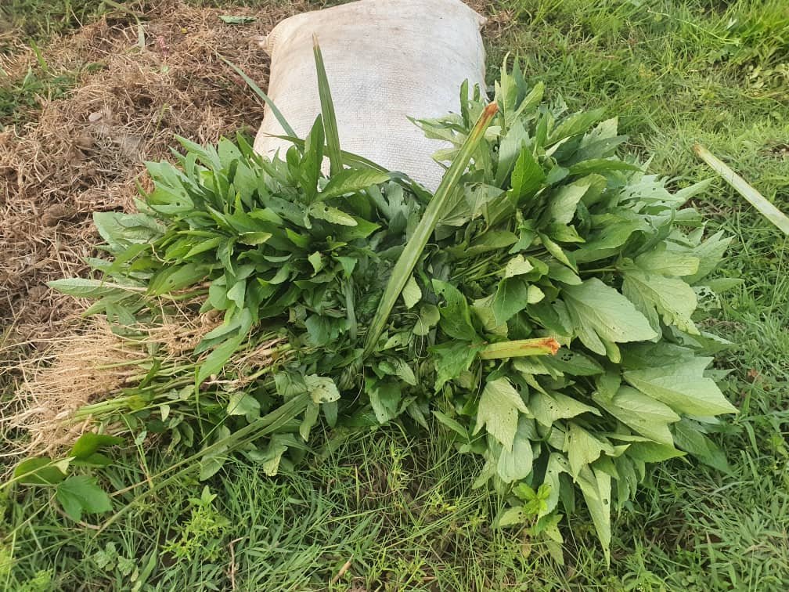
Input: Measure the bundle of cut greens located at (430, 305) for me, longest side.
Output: About 998 mm
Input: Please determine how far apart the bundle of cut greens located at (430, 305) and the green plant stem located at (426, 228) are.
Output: About 129 mm
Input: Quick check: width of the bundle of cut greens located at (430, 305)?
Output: About 643 mm
